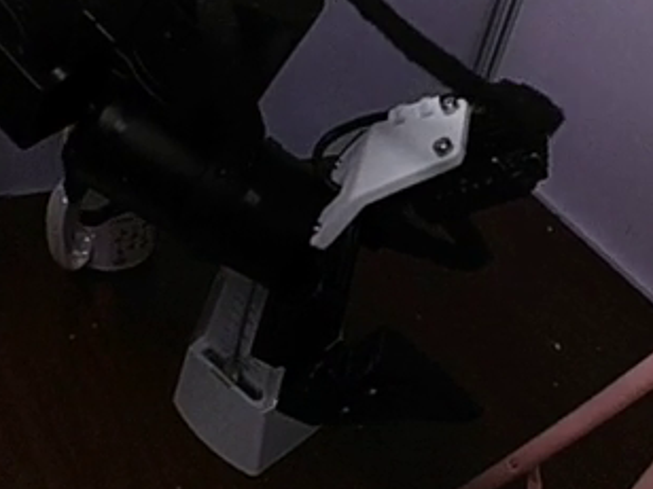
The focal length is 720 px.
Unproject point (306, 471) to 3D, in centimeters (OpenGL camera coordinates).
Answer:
(-1.8, -16.7, -51.8)

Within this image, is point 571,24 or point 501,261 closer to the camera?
point 501,261

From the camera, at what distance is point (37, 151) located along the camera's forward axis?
703 millimetres

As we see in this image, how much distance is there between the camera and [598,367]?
0.667 metres

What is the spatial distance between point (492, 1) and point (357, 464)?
676 mm

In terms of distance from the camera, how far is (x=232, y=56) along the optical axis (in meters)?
0.240

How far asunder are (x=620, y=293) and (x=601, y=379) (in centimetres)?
16.1

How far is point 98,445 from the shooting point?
19.63 inches

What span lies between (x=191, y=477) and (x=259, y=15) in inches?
14.41

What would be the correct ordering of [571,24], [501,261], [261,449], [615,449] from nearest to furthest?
[261,449] → [615,449] → [501,261] → [571,24]

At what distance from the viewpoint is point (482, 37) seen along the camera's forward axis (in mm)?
967

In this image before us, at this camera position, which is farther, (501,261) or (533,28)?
(533,28)

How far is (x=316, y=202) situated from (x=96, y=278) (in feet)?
1.311

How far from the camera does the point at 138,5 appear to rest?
0.249 meters

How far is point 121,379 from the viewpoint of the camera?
1.806ft

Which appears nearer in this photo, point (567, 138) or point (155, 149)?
point (155, 149)

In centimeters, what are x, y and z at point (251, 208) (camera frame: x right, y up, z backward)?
(-3.0, 1.4, -28.6)

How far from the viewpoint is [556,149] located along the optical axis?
2.989ft

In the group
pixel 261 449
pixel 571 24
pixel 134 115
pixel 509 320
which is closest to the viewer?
pixel 134 115

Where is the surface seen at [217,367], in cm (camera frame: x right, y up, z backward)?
(-7.7, -8.5, -49.4)

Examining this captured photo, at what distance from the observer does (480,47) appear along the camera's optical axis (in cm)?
97.5

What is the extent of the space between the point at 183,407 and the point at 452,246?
263 millimetres
